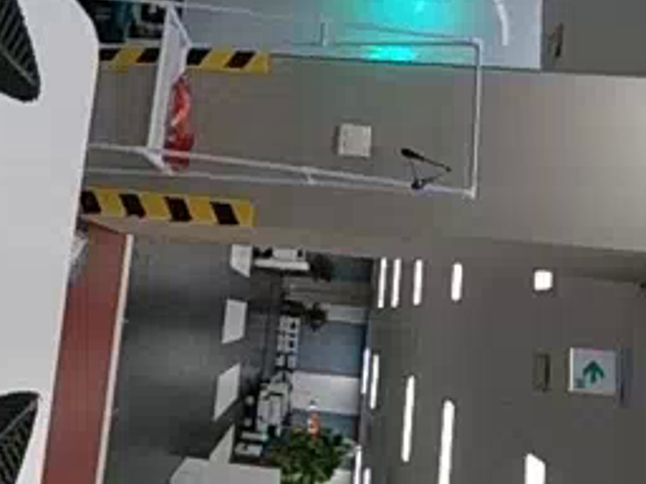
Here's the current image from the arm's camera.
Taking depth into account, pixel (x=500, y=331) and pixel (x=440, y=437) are 2.11m apart.
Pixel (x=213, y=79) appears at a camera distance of 2.19m.
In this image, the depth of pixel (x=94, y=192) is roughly 2.10m.
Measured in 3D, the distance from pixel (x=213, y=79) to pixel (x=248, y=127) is 0.26m.
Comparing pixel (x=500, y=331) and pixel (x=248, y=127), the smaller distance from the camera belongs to pixel (x=248, y=127).
